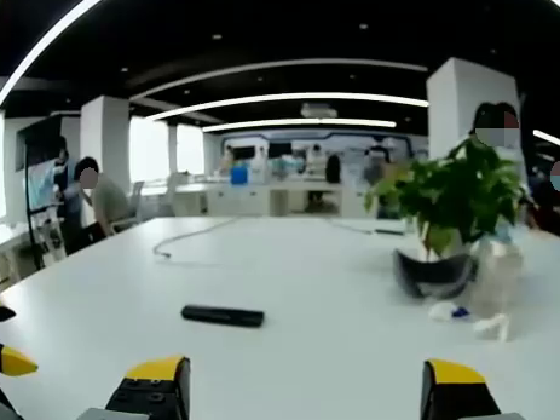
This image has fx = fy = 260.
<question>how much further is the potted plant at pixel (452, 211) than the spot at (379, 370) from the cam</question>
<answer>161 mm</answer>
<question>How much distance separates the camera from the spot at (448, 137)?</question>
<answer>2516 mm</answer>
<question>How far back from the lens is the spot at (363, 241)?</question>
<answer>805 mm</answer>
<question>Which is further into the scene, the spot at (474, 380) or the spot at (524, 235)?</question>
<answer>the spot at (524, 235)</answer>
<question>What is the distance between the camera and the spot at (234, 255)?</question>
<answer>712 mm</answer>
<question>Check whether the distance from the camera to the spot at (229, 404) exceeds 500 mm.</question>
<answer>no</answer>
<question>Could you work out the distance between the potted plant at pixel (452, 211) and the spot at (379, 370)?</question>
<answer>338 mm</answer>
